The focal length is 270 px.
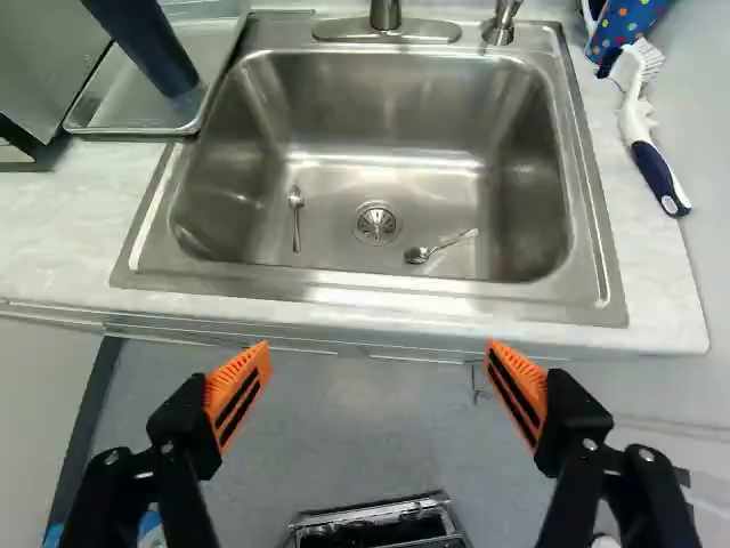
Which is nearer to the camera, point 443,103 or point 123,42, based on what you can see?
point 123,42

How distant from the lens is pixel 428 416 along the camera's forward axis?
108.2 centimetres

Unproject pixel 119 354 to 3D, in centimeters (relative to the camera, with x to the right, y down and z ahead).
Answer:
(-111.9, 30.6, 117.6)

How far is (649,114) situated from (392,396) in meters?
1.06

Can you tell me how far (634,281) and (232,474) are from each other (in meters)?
1.33

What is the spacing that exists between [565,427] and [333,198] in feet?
1.95

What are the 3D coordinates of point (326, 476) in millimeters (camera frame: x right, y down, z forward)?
(-182, 727, 1027)

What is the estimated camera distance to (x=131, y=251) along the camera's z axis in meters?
0.36

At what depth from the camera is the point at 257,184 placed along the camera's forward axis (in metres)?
0.54

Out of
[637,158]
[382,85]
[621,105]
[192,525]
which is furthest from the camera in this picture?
[382,85]

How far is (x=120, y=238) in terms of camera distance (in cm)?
36.9

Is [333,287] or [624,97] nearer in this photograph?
[333,287]

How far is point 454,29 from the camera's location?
45.8cm

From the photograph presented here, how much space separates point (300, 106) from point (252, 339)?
1.552 ft

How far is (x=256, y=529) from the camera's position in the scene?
3.216 ft

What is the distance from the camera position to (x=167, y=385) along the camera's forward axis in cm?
113.5

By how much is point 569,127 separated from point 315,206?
0.47 m

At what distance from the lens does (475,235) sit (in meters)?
0.57

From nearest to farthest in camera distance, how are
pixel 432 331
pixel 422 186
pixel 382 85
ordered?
pixel 432 331
pixel 382 85
pixel 422 186

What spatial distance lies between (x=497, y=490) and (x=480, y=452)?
135 mm

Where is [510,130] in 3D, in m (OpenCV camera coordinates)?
(0.261, -0.295, 0.520)

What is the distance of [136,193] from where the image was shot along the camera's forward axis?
1.281ft
